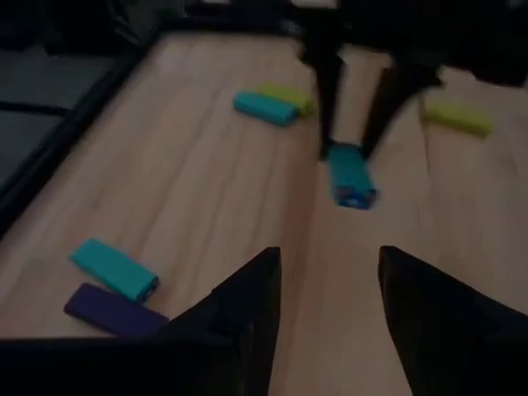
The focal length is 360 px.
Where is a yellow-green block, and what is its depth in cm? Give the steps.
Position in the image: (442, 114)
Edge pixels: (425, 110), (491, 128)
Size in the image = sqrt((491 - 425)**2 + (128 - 110)**2) = 68 px
Actual size ~ 7.5 cm
Depth = focal length * actual size / size in the image = 360 * 7.5 / 68 = 39.7 cm
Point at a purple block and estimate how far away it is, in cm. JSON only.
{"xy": [102, 308], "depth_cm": 26.0}
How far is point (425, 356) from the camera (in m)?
0.078
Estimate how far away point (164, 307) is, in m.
0.275
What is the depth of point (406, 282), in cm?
8.5
